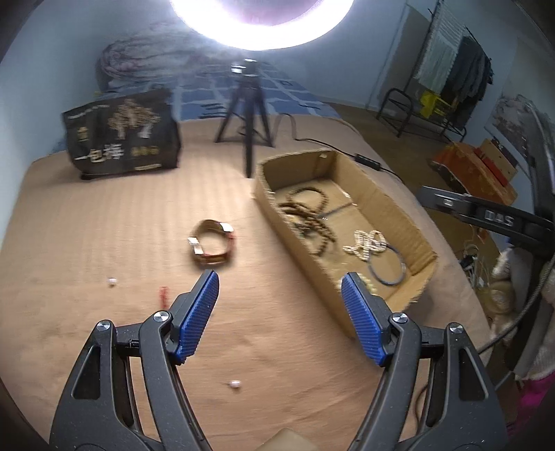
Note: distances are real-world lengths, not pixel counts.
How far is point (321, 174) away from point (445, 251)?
0.318m

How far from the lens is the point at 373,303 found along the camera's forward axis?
8.3 centimetres

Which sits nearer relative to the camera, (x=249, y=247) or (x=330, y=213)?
(x=249, y=247)

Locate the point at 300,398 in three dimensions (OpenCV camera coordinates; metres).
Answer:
(0.024, 0.193, 0.169)

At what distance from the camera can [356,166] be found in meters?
0.340

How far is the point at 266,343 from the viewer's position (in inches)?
8.10

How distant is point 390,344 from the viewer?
61 millimetres

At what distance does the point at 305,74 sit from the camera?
4.804 feet

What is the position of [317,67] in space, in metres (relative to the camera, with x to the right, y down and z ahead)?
(0.328, -1.259, 1.431)

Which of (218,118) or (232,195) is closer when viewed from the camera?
(232,195)

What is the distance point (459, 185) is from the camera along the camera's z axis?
3.797 ft

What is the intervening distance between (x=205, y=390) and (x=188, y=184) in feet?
0.991

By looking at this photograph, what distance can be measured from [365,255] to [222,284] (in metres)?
0.202

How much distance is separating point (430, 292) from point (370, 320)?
0.312 m

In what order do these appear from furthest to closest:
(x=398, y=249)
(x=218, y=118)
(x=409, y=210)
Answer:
(x=218, y=118), (x=409, y=210), (x=398, y=249)

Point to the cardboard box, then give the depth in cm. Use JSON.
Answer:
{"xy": [392, 207], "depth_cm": 30.4}

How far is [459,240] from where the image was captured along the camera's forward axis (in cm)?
87.1

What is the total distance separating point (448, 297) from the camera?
0.904 feet

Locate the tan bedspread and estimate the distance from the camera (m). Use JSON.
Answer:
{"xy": [103, 226], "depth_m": 0.248}
